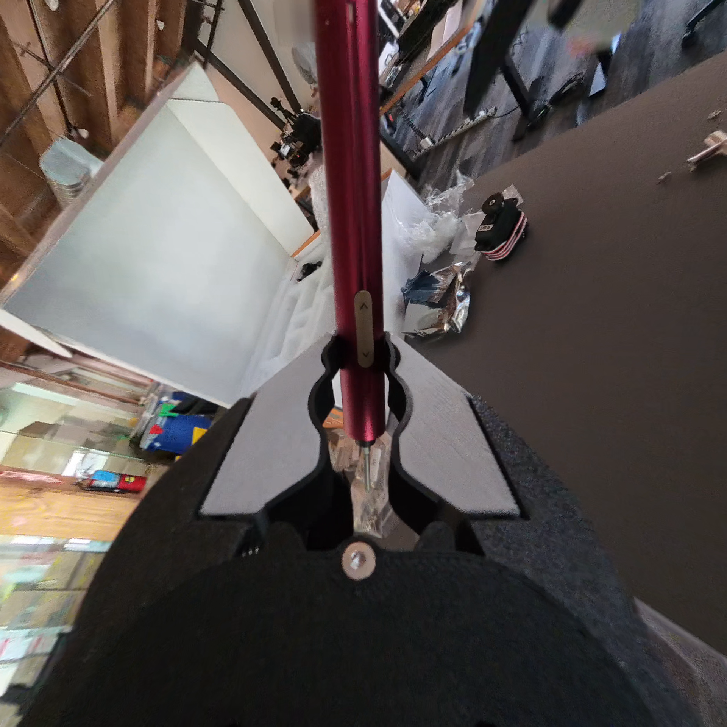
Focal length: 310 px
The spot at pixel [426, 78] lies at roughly 3.855 m from the camera.
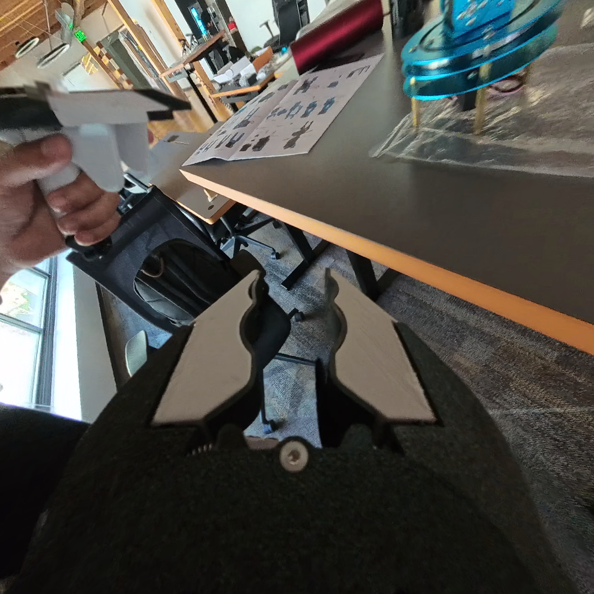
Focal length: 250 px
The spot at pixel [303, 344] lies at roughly 1.480 m from the camera.
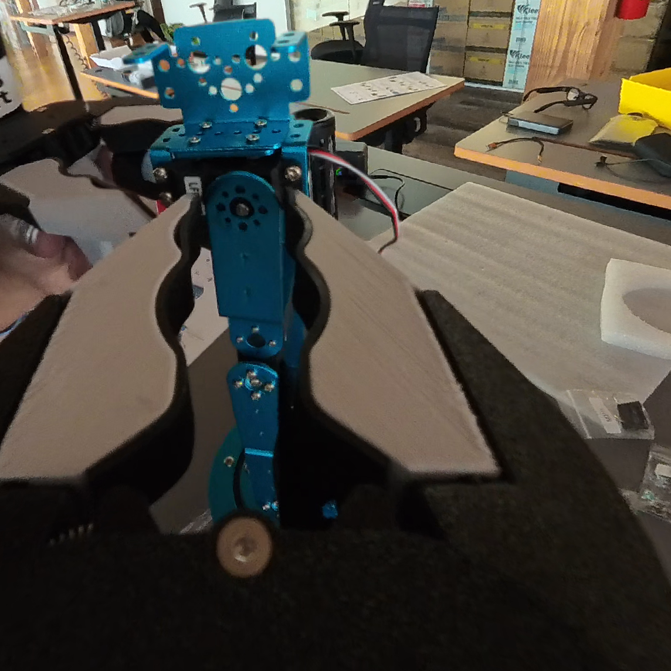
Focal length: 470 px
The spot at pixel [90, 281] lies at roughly 0.089 m from the camera.
